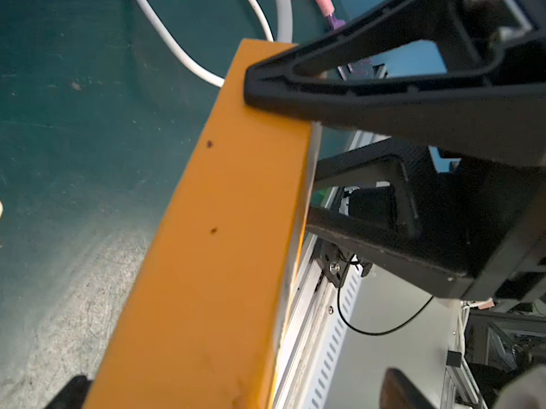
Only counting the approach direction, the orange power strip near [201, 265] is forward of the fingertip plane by 12 mm.
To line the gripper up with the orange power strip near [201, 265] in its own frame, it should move 9 mm left and 22 mm up.
